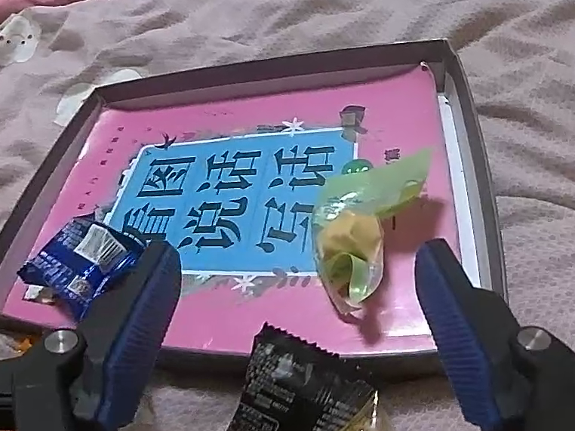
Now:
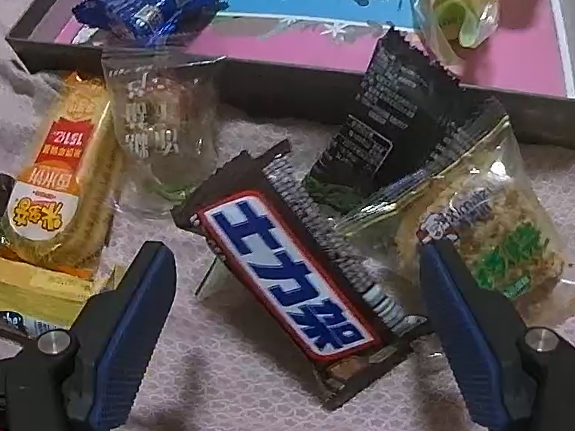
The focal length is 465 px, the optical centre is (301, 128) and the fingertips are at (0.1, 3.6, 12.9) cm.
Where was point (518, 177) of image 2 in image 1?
out of view
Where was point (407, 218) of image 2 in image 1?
out of view
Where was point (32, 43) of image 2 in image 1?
out of view
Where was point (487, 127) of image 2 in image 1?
[358, 404]
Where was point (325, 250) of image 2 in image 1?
out of view
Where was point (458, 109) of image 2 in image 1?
[338, 382]
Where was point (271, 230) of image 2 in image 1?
out of view
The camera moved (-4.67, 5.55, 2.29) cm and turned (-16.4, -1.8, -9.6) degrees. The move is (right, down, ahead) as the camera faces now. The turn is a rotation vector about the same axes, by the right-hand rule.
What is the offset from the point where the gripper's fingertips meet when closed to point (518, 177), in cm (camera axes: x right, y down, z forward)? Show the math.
In image 1: out of view, so can't triangulate
Estimated depth ≈ 12.7 cm
Right of the camera ≈ 6.5 cm
Down from the camera ≈ 1.5 cm
Offset = (right, down, depth) - fingertips = (6.5, 1.5, 12.7) - (0.1, 3.6, 12.9) = (6.4, -2.1, -0.2) cm
Would closing now pinch that exact spot? no
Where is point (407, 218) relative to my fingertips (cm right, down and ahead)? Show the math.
In image 1: out of view, so can't triangulate
Estimated depth ≈ 13.4 cm
Right of the camera ≈ 3.2 cm
Down from the camera ≈ 2.7 cm
Offset = (right, down, depth) - fingertips = (3.2, 2.7, 13.4) - (0.1, 3.6, 12.9) = (3.1, -0.9, 0.5) cm
Would closing now pinch that exact spot? maybe
